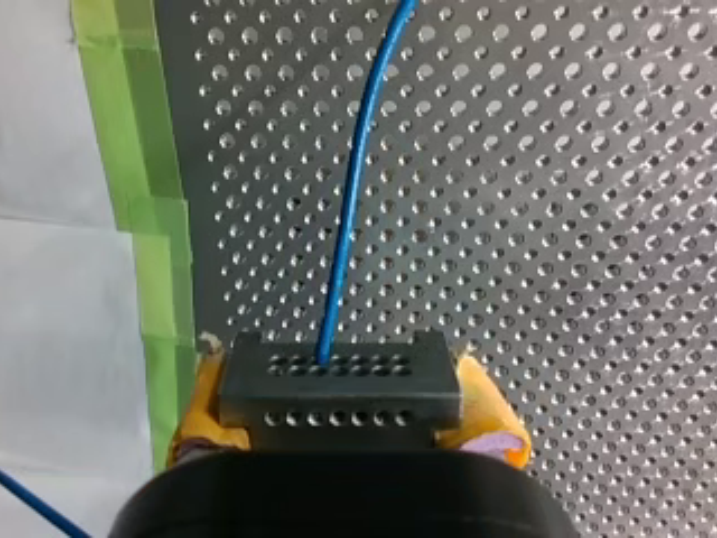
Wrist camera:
[request] which is nearer, the point at [7, 196] or the point at [659, 50]
Answer in JSON.
[reply] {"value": "point at [659, 50]"}
[request] which is nearer, the point at [415, 182] or the point at [110, 449]
Answer in JSON.
[reply] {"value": "point at [415, 182]"}
[request] which is nearer, the point at [45, 236] or the point at [191, 70]
Answer in JSON.
[reply] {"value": "point at [191, 70]"}
[request] From this vantage point, how far off is the point at [202, 189], in centimeters? No need to be exact. Answer in JSON.
[reply] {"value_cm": 43}
[request] Can you measure the point at [110, 449] to the point at [415, 182], in centimeters? No need to be exact. Answer in JSON.
[reply] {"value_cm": 34}
[request] How far off is the point at [45, 236] from the point at [7, 196], in centimeters? No need to be exact. Answer in JSON.
[reply] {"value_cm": 4}
